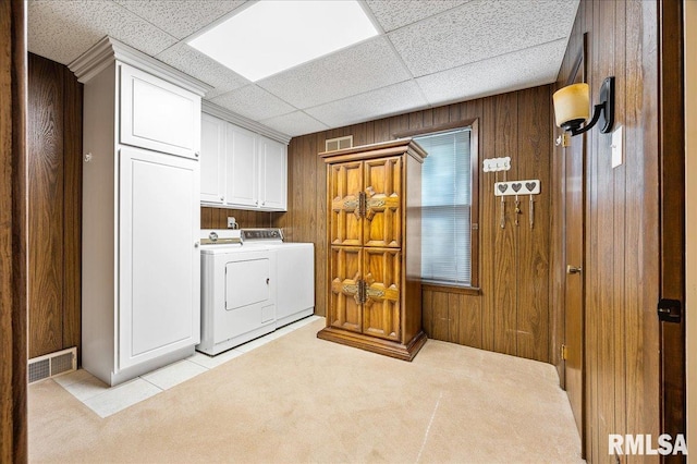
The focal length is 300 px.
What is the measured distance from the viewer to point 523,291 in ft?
8.93

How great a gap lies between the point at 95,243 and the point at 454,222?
312 cm

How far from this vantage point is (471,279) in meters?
2.96

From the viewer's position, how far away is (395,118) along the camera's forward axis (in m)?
3.42

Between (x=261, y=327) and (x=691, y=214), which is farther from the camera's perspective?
(x=261, y=327)

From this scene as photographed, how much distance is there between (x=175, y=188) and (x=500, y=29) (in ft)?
8.63

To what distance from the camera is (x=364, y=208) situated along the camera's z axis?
2947 mm

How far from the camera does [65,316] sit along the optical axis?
94.8 inches

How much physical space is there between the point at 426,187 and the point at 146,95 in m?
2.61

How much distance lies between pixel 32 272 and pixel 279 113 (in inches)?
98.3

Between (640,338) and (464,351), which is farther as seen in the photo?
(464,351)

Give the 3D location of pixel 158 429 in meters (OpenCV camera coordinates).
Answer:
(-1.08, 1.13, 1.73)

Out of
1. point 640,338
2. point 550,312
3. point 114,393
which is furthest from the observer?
point 550,312

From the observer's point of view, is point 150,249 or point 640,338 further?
point 150,249

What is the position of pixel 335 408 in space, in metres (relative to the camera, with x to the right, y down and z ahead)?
(-0.08, 1.13, 1.94)

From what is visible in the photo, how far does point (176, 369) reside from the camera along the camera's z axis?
8.04 ft

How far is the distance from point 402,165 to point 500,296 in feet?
5.00

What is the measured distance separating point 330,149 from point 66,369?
3269 mm

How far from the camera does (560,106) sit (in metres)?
1.38

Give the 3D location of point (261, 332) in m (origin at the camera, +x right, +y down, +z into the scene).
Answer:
(-0.92, 1.07, 3.21)

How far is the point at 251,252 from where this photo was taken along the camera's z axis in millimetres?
3064

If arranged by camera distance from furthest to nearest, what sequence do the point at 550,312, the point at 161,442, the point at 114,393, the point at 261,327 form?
the point at 261,327 → the point at 550,312 → the point at 114,393 → the point at 161,442

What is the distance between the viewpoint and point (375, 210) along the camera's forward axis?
114 inches
